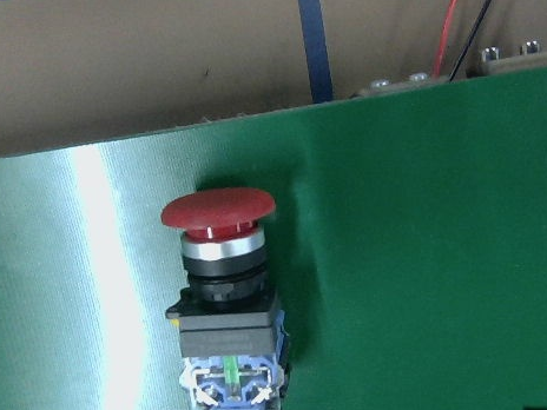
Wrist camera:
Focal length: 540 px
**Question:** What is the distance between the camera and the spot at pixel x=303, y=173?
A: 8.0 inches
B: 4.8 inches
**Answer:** A: 8.0 inches

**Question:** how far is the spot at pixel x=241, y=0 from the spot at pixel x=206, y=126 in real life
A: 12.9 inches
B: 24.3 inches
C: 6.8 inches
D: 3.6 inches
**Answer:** D: 3.6 inches

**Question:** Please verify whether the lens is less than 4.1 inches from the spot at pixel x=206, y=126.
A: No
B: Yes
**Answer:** A: No

